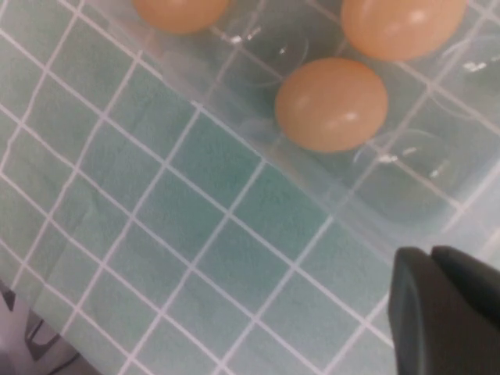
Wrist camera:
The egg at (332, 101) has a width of 5.2 cm.
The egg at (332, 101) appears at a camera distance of 21.3 cm.
